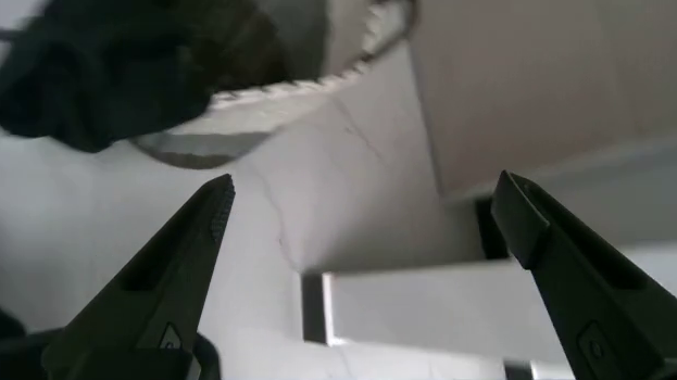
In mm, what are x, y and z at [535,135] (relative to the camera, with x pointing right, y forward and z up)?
(568, 1015, 159)

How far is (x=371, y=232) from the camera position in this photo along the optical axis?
1.002 metres

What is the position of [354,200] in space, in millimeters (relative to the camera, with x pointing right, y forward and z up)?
(45, 992, -28)

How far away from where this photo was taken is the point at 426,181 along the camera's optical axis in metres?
1.192

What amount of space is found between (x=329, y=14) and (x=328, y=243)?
530 millimetres

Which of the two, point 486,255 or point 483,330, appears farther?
point 486,255

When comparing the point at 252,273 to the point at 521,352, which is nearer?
the point at 521,352

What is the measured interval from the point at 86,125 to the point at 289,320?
599 millimetres

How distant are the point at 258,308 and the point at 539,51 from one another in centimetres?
101.9

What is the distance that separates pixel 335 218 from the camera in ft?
3.075

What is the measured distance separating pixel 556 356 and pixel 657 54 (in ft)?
2.735

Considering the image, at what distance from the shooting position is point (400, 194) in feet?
3.632

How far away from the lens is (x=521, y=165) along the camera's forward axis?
3.420 ft

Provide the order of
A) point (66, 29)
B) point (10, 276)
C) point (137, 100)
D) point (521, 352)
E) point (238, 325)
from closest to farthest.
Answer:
point (66, 29) → point (137, 100) → point (521, 352) → point (10, 276) → point (238, 325)

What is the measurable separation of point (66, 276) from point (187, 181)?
0.860 feet

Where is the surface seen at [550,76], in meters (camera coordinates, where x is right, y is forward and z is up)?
(0.594, 0.982, 0.319)

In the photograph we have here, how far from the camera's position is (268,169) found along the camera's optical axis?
84.7 centimetres

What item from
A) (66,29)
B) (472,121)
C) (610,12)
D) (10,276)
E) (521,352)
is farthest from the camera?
(472,121)

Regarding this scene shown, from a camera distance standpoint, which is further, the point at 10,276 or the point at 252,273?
the point at 252,273

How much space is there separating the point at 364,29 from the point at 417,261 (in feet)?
2.524

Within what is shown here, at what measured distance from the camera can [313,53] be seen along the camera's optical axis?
69.7 cm

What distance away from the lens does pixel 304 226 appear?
877mm

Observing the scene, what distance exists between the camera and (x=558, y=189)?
1.058 metres
